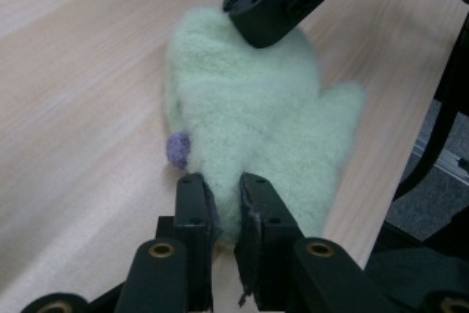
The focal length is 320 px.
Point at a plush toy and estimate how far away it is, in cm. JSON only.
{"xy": [256, 121], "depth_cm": 10.4}
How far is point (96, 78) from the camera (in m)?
0.149
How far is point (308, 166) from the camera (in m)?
0.106
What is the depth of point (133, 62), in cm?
15.7
